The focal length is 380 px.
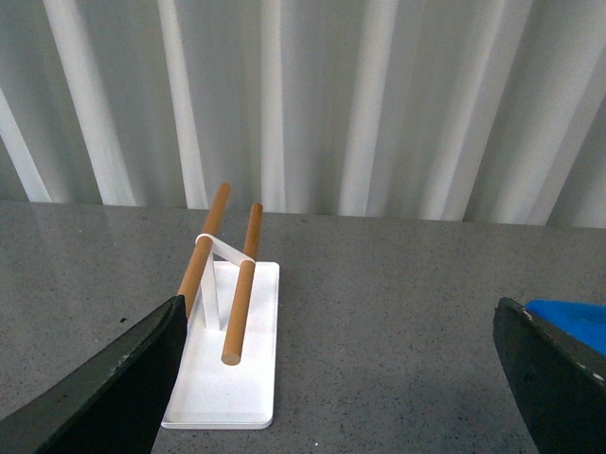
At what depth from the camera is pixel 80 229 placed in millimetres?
632

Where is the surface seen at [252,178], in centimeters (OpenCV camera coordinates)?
(-9.5, -10.2, 71.0)

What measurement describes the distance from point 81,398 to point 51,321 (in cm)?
48.0

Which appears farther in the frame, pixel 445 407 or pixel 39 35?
pixel 39 35

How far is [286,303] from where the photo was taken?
500mm

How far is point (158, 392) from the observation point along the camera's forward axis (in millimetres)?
85

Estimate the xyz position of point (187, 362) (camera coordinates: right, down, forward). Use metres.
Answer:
(-0.125, 0.142, 0.410)

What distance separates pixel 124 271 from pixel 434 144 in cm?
54.4

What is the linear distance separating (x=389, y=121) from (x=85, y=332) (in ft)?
1.718

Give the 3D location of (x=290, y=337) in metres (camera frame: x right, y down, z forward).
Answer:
(-0.015, 0.125, 0.450)

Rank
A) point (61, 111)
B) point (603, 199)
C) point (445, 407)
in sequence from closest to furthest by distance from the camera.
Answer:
point (445, 407) < point (61, 111) < point (603, 199)

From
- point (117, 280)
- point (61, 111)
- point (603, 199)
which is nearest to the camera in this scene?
point (117, 280)

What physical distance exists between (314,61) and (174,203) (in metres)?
0.385

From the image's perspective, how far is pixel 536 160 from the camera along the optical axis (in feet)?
2.100

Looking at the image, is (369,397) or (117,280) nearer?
(369,397)

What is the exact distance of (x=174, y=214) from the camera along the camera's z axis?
0.683 meters

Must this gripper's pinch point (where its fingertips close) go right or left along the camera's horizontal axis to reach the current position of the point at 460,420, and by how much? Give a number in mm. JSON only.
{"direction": "right", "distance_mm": 146}

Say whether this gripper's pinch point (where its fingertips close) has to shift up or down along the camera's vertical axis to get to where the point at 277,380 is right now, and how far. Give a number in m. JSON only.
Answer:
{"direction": "down", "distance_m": 0.135}

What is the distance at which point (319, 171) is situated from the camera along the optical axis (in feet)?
2.247

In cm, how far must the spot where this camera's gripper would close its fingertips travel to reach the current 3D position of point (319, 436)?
29.8

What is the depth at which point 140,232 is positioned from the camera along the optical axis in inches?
24.78

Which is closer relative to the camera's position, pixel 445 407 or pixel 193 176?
pixel 445 407

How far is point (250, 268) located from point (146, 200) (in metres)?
0.438

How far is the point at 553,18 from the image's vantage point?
1.781 ft

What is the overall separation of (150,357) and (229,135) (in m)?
0.608

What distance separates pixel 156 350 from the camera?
0.082 m

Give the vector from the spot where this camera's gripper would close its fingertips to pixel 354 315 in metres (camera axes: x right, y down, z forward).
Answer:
(0.058, 0.085, 0.384)
